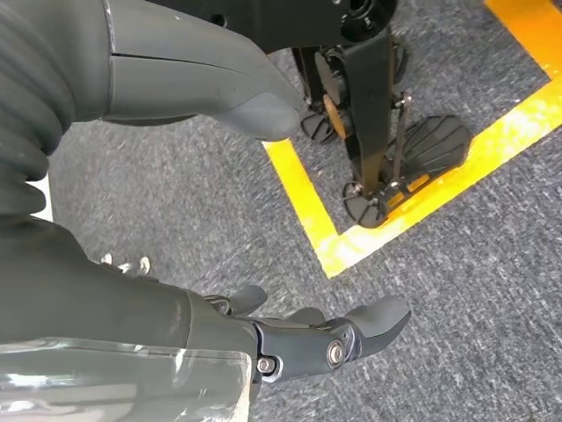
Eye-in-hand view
Prompt: Say the depth of point (x=191, y=228).
Response: 97.2 cm.

Prompt: Say the depth of point (x=428, y=299).
Response: 58.1 cm.

Prompt: Say the depth of point (x=123, y=227).
Response: 117.8 cm.

Prompt: Say the depth of point (x=329, y=232).
Response: 71.3 cm.

